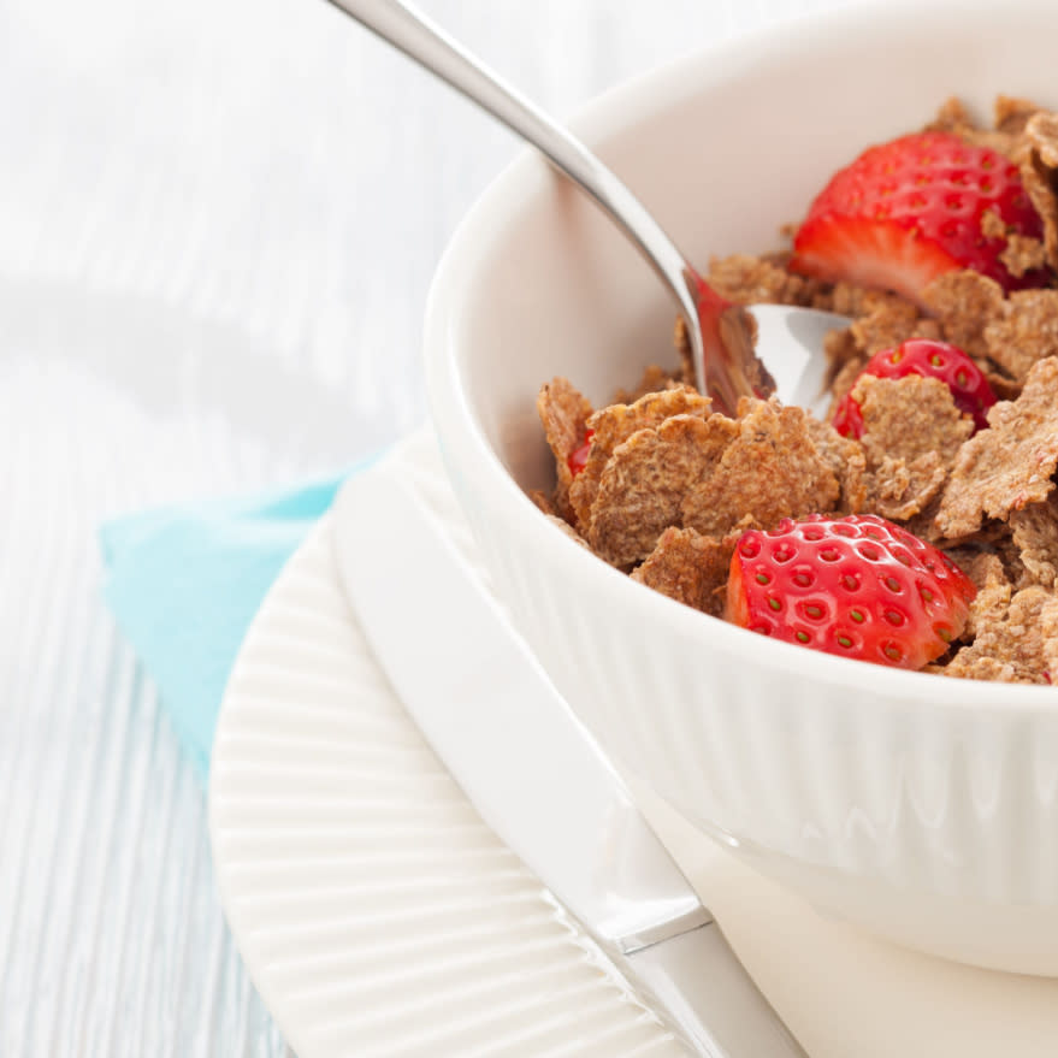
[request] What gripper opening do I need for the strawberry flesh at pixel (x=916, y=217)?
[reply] The strawberry flesh at pixel (x=916, y=217) has a width of 2.6 cm.
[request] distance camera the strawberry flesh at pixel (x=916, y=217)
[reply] The photo places the strawberry flesh at pixel (x=916, y=217) at a depth of 37.4 cm.
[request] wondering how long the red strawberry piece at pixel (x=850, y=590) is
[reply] At full length, the red strawberry piece at pixel (x=850, y=590) measures close to 3.0 cm.
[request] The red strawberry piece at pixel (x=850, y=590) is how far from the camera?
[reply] The distance from the camera to the red strawberry piece at pixel (x=850, y=590) is 30.9 cm.
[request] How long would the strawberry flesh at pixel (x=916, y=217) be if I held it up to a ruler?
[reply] Physically, the strawberry flesh at pixel (x=916, y=217) is about 3.7 cm in length.
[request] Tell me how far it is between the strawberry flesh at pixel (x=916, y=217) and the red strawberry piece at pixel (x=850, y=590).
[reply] The vector from the strawberry flesh at pixel (x=916, y=217) to the red strawberry piece at pixel (x=850, y=590) has a length of 8.7 cm.
